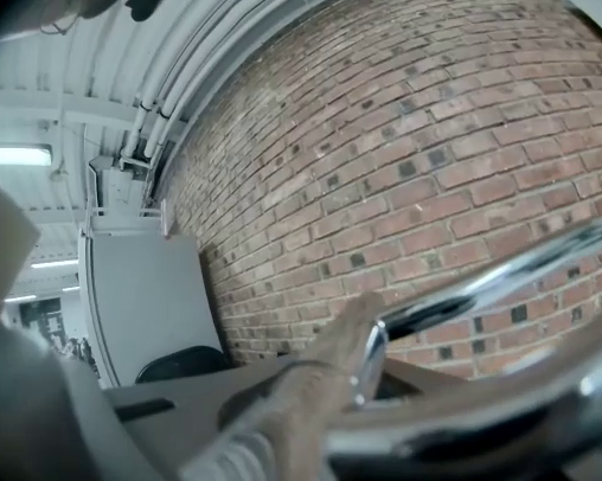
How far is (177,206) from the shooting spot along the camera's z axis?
4.332ft

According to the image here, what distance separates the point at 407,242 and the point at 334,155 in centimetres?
32.0

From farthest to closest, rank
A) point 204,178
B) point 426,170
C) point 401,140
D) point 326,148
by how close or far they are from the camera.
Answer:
point 204,178 > point 326,148 > point 401,140 > point 426,170

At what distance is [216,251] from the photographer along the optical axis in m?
0.894

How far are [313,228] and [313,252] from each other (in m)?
0.075

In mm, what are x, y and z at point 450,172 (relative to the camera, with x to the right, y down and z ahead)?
(333, -168, 317)

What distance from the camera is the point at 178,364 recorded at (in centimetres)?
55.6

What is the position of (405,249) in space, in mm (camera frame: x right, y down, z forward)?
(246, 17, 378)

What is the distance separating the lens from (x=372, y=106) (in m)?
0.433

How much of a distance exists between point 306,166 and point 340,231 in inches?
9.68

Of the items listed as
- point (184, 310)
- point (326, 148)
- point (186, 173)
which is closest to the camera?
point (326, 148)

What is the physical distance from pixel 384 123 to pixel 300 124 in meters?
0.294

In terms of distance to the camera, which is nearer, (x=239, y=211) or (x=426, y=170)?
(x=426, y=170)

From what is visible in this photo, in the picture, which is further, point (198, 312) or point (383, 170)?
point (198, 312)

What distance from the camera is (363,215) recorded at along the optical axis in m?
0.446

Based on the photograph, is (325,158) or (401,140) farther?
(325,158)

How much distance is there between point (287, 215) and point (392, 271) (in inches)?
14.77

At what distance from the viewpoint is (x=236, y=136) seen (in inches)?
32.54

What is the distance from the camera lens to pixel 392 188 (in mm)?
401

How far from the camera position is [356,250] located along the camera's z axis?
1.490ft

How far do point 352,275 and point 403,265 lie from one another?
0.448 ft

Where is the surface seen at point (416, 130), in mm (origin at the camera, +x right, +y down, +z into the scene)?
(277, -287, 364)

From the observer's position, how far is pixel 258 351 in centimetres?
70.3
